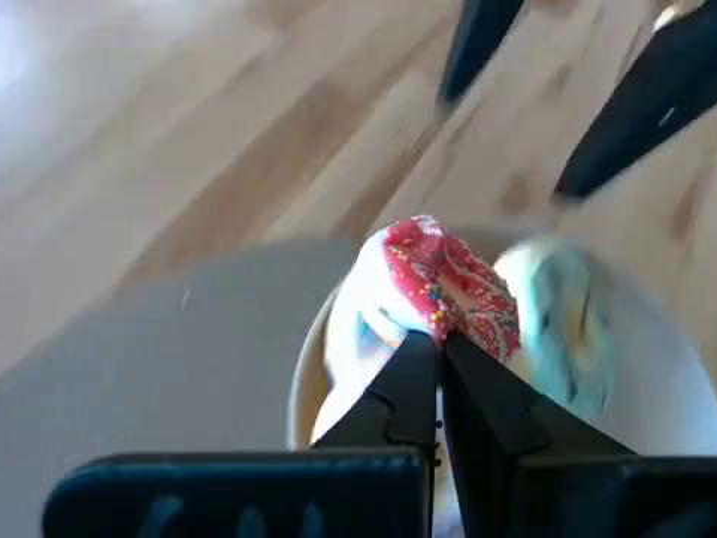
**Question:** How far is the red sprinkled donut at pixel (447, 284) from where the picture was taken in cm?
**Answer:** 11.8 cm

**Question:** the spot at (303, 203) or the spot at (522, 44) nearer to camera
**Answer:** the spot at (303, 203)

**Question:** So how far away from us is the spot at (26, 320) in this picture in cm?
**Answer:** 23.1 cm

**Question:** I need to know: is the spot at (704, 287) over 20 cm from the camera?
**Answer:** yes

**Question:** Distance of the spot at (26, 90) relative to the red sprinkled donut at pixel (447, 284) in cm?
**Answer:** 29.2 cm

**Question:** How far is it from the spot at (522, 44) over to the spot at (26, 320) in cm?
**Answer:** 37.8 cm

